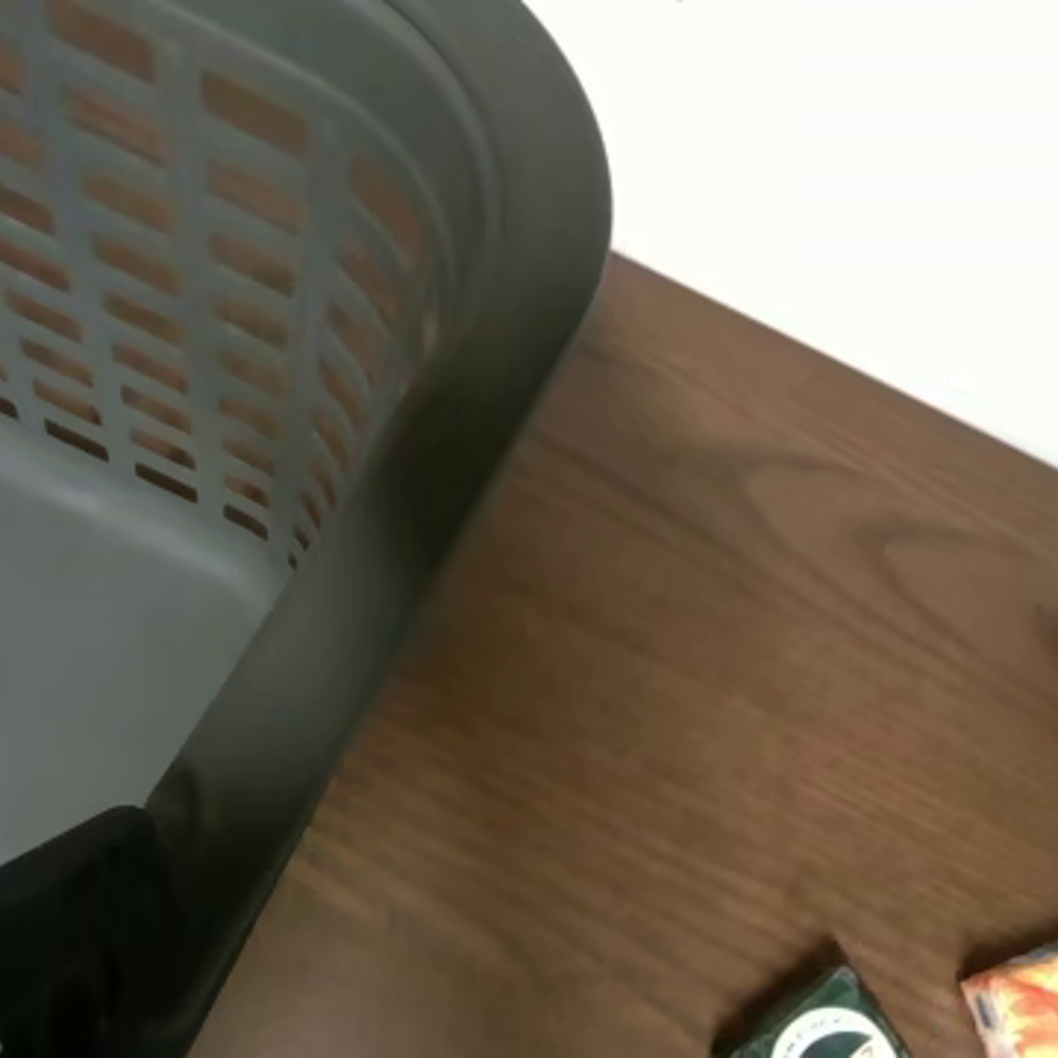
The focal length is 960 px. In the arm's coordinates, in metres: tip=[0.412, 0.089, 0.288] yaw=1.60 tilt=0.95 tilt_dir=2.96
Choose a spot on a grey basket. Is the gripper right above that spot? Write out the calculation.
Grey basket: at (459, 386)
Where the gripper would land: (368, 966)
Offset right in the image ≈ -0.016 m, after correcting for the viewing angle (in raw pixels, the point is right of the landing spot)
Offset up in the image ≈ 0.070 m
Image right, in the arm's axes = (cos(yaw), sin(yaw)) = (cos(1.60), sin(1.60)) = (-0.029, 1.000)
Image up, in the arm's axes = (-sin(yaw), cos(yaw)) = (-1.000, -0.029)
Move = offset right * image right + offset up * image up = -0.016 * (-0.029, 1.000) + 0.070 * (-1.000, -0.029) = (-0.070, -0.018) m
New position = tip + move = (0.412, 0.089) + (-0.070, -0.018) = (0.342, 0.071) m
Distance to move = sqrt((-0.070)^2 + (-0.018)^2) = 0.072 m
Lined up (within 0.02 m)? 0.072 >= 0.02, so no
